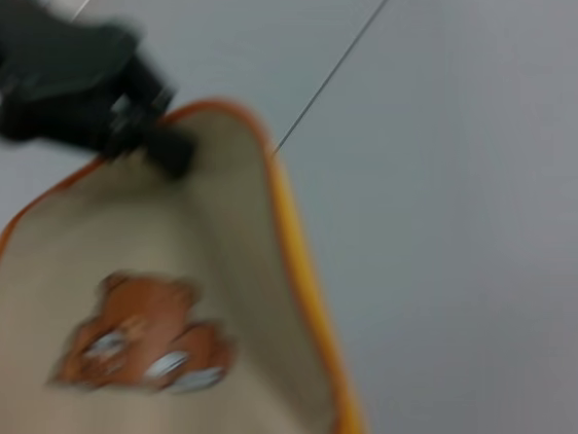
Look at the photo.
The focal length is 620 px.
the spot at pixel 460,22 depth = 0.704 meters.
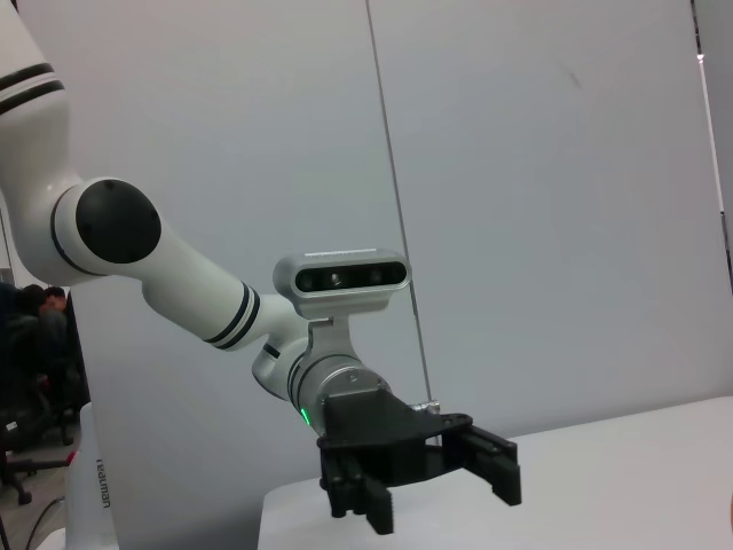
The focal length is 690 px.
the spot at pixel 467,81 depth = 0.853 meters.
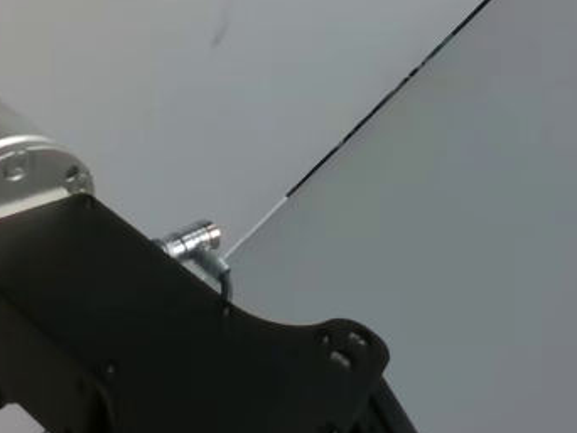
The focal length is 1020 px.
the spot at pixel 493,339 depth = 0.720 meters.
